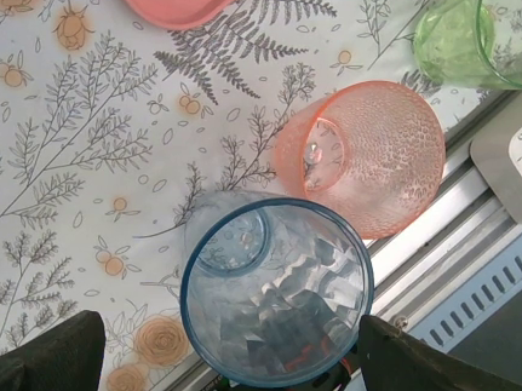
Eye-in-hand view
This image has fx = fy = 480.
gripper too close to the pink tray at (179, 1). which way should it move sideways, left or right?
a. right
b. left
a

If the gripper moves 0.4 metres forward, will its fingertips overshoot the pink tray at (179, 1)?
a. Yes
b. No
a

